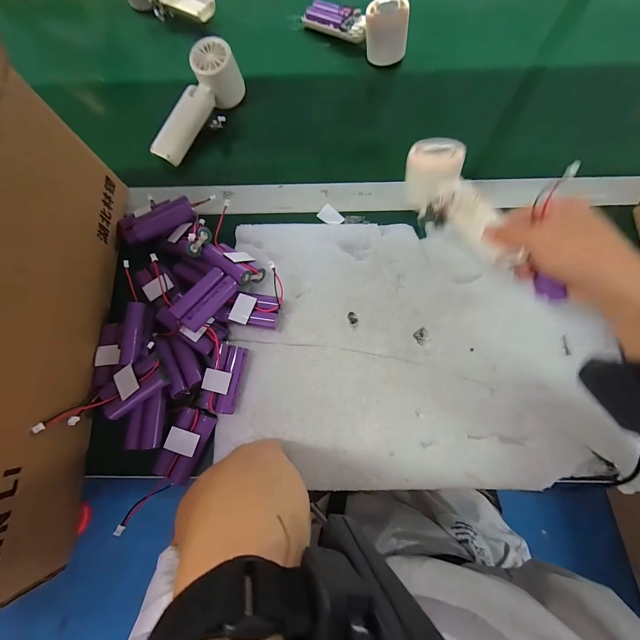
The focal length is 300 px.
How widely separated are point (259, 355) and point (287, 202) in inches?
7.71

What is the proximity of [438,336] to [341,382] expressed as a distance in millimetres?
115

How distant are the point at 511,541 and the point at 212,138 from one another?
26.85 inches

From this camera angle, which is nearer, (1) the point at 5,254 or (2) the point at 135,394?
(1) the point at 5,254

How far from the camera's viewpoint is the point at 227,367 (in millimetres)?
304

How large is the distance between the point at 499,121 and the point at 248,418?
829mm

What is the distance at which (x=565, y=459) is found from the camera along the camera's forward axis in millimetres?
288

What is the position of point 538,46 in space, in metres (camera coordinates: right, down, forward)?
(0.422, -0.528, 0.588)

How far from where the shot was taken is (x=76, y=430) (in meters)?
0.281

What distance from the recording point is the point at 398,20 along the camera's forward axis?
1.323 feet

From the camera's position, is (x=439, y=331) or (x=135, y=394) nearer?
(x=135, y=394)

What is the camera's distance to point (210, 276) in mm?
314

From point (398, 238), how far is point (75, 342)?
35.8cm

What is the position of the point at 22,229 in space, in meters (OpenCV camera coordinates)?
(-0.226, -0.069, 0.232)

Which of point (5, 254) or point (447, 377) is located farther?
point (447, 377)

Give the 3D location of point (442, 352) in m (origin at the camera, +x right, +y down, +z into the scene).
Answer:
(0.128, 0.034, 0.320)

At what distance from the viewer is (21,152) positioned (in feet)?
0.771

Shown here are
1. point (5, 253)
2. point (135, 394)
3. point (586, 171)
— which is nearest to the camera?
point (5, 253)

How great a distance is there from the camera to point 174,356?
0.315 m

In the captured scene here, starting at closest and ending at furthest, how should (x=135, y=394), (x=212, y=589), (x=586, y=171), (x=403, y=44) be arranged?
(x=212, y=589), (x=135, y=394), (x=403, y=44), (x=586, y=171)

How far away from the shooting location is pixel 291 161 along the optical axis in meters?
0.513

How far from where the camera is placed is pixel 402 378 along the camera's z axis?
1.021 feet

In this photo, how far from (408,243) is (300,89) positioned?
312 millimetres
